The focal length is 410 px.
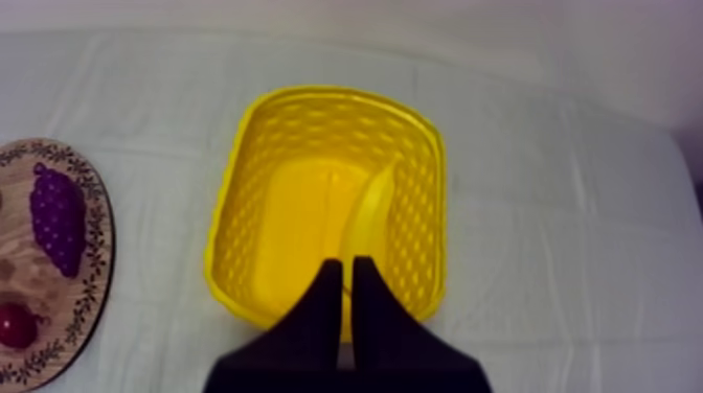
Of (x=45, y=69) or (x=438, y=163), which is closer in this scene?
(x=438, y=163)

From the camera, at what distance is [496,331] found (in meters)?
0.396

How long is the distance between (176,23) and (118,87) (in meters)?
0.126

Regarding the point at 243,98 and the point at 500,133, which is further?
the point at 500,133

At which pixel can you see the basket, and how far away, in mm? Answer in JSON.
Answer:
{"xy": [275, 156], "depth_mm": 410}

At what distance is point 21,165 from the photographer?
36.9 cm

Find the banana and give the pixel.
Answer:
(368,214)

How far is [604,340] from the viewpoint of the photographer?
40.9 cm

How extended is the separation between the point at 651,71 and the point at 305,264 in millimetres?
597

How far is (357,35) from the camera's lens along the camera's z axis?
517mm

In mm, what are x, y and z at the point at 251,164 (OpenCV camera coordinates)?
(-102, -31, 364)

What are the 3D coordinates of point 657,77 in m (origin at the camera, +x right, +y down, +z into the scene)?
(0.483, -0.198, 0.519)

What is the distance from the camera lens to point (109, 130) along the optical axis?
41.6 centimetres

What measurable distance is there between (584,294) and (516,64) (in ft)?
1.090

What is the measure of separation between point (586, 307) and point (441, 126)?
11.33 inches

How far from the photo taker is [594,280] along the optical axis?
1.449 ft

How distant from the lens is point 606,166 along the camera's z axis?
0.525 m

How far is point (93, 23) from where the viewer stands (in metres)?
0.474

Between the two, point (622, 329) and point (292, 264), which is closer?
point (292, 264)
